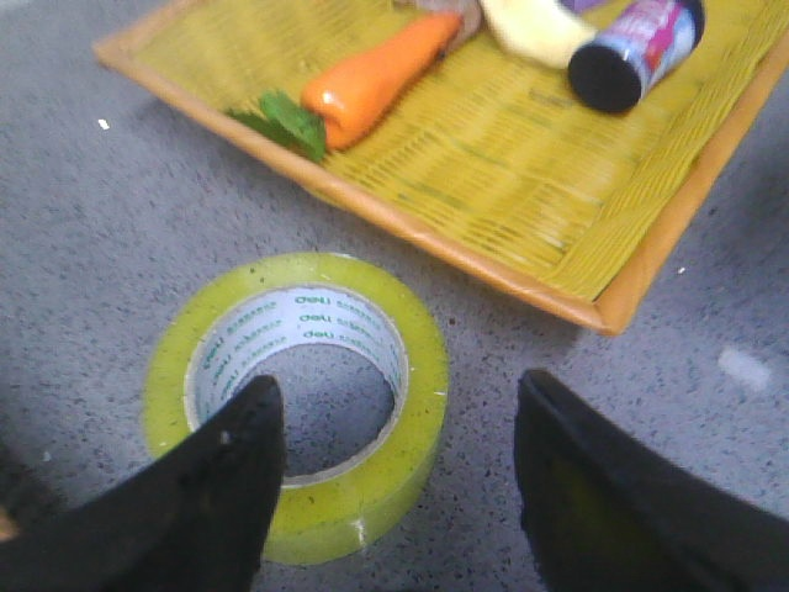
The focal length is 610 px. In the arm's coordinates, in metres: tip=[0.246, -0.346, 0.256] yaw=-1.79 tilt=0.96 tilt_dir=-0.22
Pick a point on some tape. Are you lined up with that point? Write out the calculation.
Tape: pixel (425, 371)
Spot straight below the gripper: (376, 570)
Gap right in the image: about 0.015 m
Gap up in the image: about 0.058 m
Image right, in the arm's axes = (cos(yaw), sin(yaw)) = (cos(-1.79), sin(-1.79)) = (-0.217, -0.976)
Image up, in the arm's axes = (-sin(yaw), cos(yaw)) = (0.976, -0.217)
Move = gap right * image right + gap up * image up = 0.015 * (-0.217, -0.976) + 0.058 * (0.976, -0.217) = (0.053, -0.027) m
New position = tip + move = (0.246, -0.346) + (0.053, -0.027) = (0.299, -0.373) m
Length of the move = sqrt(0.053^2 + (-0.027)^2) = 0.059 m
Lined up (within 0.02 m)? 0.059 >= 0.02, so no
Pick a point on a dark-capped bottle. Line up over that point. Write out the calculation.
Dark-capped bottle: pixel (635, 51)
Spot straight below the gripper: (376, 570)
Gap right in the image: about 0.134 m
Gap up in the image: about 0.255 m
Image right, in the arm's axes = (cos(yaw), sin(yaw)) = (cos(-1.79), sin(-1.79)) = (-0.217, -0.976)
Image up, in the arm's axes = (-sin(yaw), cos(yaw)) = (0.976, -0.217)
Move = gap right * image right + gap up * image up = 0.134 * (-0.217, -0.976) + 0.255 * (0.976, -0.217) = (0.220, -0.186) m
New position = tip + move = (0.246, -0.346) + (0.220, -0.186) = (0.466, -0.532) m
Length of the move = sqrt(0.220^2 + (-0.186)^2) = 0.288 m
Lined up to begin with (within 0.02 m)? 0.288 >= 0.02, so no
